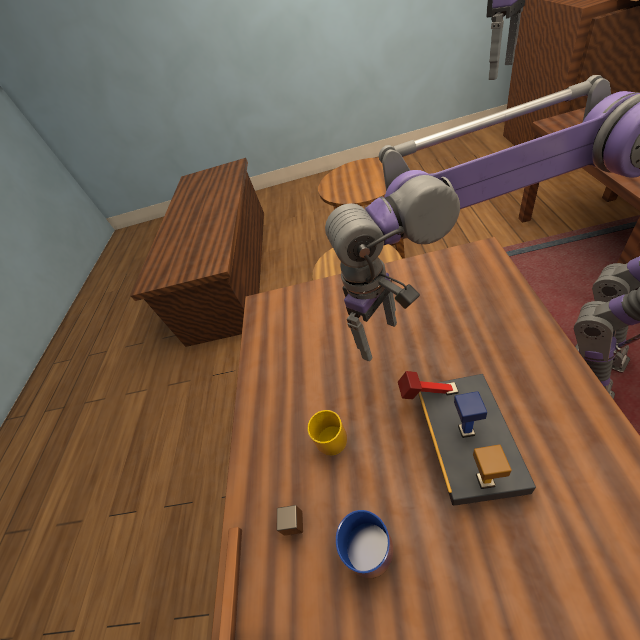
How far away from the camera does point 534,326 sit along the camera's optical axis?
72.0 cm

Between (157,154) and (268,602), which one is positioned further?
(157,154)

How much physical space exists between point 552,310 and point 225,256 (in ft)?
5.202

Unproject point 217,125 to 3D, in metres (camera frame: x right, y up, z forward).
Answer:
(-0.822, 1.559, 2.802)

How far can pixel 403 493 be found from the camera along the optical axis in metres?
0.577

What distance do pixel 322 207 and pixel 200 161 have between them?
117.5cm

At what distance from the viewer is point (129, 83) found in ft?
8.386

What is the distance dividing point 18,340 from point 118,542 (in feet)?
5.161

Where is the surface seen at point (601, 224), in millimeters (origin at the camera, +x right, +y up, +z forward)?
(1525, 517, 1893)

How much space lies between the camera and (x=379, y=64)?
2586mm

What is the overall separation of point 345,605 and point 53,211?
130.58 inches

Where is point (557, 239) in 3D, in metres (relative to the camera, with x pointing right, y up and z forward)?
(1.291, 0.437, 1.900)

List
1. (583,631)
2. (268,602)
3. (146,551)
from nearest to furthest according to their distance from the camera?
(583,631) < (268,602) < (146,551)

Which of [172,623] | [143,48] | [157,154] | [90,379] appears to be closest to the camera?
[172,623]

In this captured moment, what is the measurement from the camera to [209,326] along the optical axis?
6.442ft

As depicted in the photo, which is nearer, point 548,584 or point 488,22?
point 548,584

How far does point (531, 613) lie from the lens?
1.477 feet

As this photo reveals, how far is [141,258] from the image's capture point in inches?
114.52

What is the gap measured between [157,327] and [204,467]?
1.084 meters

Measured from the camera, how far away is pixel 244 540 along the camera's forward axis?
58.9 centimetres

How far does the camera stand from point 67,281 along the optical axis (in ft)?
8.891

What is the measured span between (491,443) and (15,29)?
355.3cm

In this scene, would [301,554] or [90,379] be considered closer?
[301,554]
